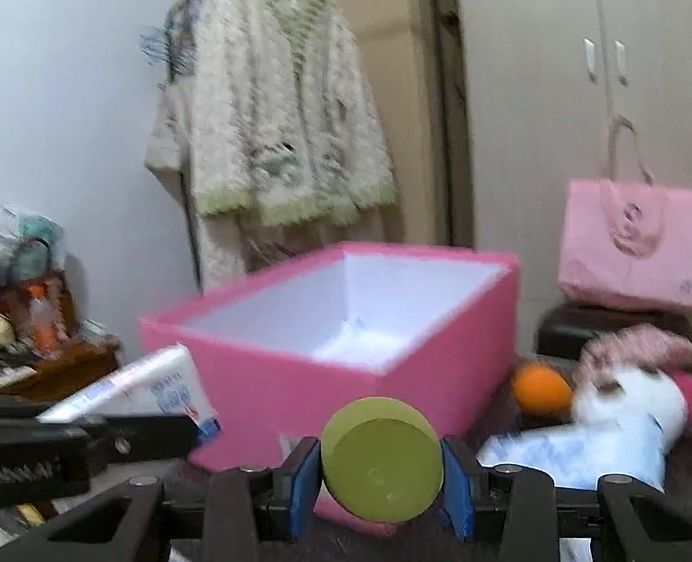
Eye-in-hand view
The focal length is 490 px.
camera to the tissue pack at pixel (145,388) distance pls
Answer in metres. 0.181 meters
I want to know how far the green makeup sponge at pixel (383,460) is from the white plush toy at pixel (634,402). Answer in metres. 0.236 meters
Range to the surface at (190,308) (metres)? 0.388 meters
